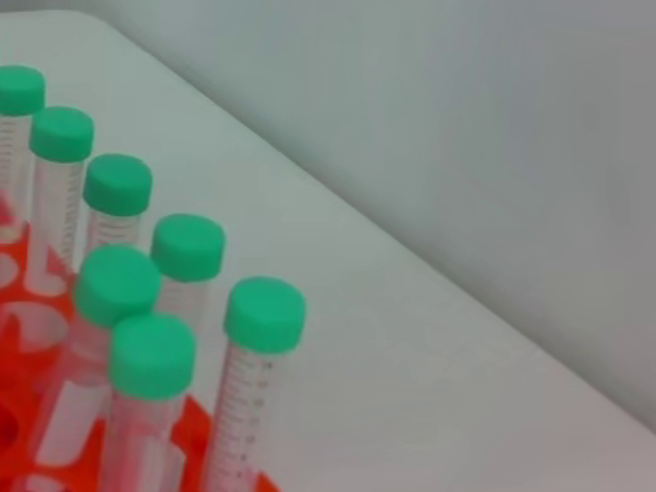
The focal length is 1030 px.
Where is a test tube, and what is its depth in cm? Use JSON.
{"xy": [270, 326], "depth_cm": 27.2}
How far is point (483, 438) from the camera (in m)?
0.399
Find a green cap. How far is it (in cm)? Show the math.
Position in the image: (147, 377)
Opposite edges: (109, 357), (193, 357)
Span in pixels = 193 - 109 = 84 px
True span ≈ 2.0 cm
Distance = focal length × true span / span in pixels = 1030 × 2.0 / 84 = 24.5 cm
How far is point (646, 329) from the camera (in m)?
0.431
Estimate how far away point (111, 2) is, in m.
0.721
